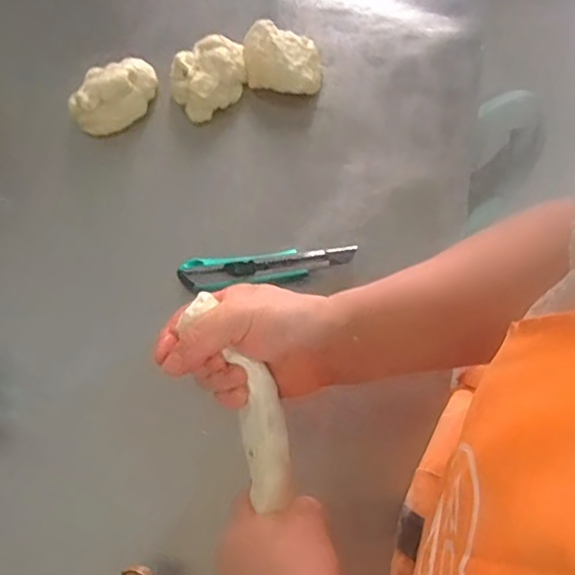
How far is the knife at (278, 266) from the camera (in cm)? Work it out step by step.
Opposite edges: (177, 277), (351, 261)
Actual span across the line of sight ≈ 17.3 cm
Span in pixels = √((351 - 177)² + (277 - 261)²) = 175 px
Focal length ≈ 590 px
Distance from the camera = focal length × actual span / span in pixels = 590 × 17.3 / 175 = 58.3 cm
